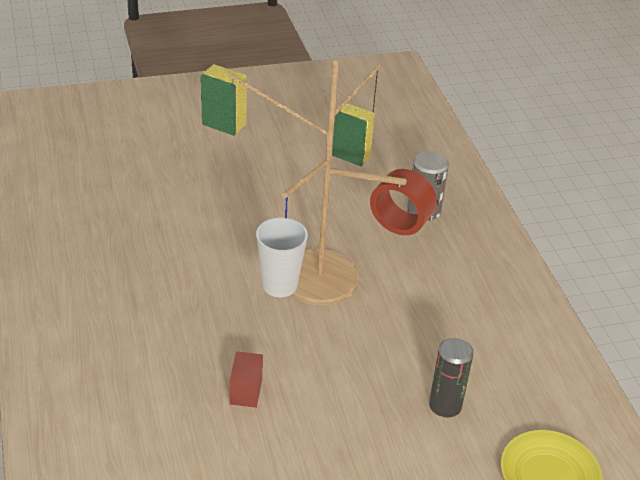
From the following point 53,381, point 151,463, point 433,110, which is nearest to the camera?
point 151,463

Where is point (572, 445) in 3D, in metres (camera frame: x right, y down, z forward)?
(0.386, 0.314, 1.695)

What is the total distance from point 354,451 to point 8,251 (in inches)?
29.05

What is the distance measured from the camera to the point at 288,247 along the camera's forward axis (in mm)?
1740

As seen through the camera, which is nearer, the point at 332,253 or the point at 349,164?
the point at 332,253

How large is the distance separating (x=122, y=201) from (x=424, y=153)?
1.888 ft

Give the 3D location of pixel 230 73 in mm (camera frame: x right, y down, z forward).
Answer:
(-144, -268, 1786)

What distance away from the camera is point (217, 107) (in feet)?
6.042

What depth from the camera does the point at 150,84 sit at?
2396mm

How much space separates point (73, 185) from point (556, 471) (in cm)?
104.8

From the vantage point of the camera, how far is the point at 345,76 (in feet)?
8.073

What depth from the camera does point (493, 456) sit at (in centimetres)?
169.3

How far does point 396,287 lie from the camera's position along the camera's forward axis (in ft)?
6.434

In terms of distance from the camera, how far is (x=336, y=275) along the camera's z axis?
1.956 metres

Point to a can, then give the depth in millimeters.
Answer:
(450, 377), 1678 millimeters

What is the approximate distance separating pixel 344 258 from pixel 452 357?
392mm

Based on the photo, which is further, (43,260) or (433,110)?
(433,110)

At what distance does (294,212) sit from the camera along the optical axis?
2100 millimetres
